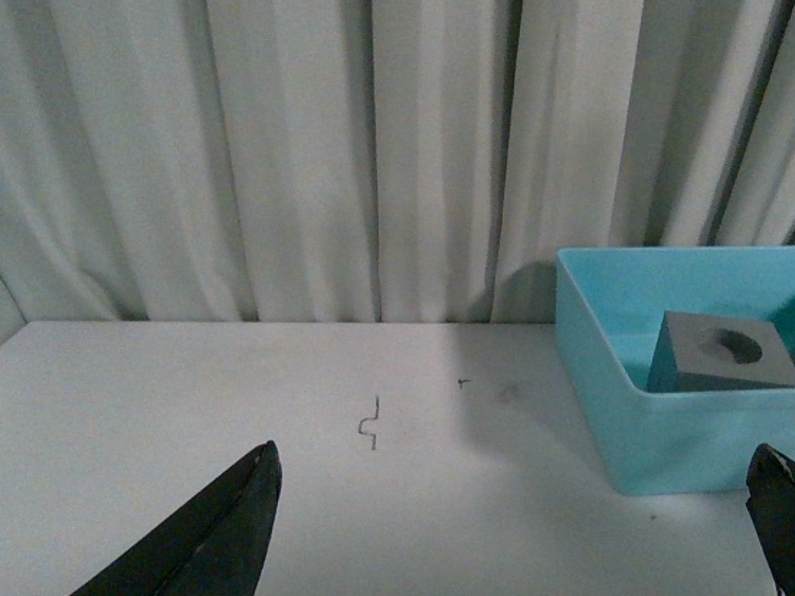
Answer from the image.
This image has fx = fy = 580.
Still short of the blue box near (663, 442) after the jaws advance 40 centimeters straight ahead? No.
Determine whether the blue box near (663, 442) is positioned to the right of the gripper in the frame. Yes.
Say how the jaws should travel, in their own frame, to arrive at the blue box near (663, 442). Right 13.9 centimeters, down 19.7 centimeters and forward 22.7 centimeters.
